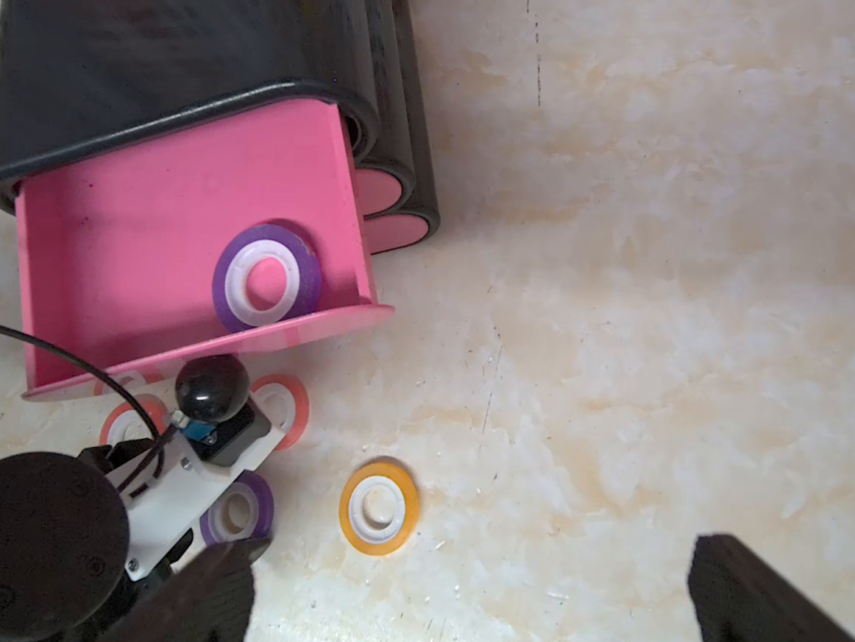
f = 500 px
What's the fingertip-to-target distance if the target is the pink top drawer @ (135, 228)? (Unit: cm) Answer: It's 26.2 centimetres.
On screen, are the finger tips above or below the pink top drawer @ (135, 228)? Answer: In the photo, the finger tips are below the pink top drawer @ (135, 228).
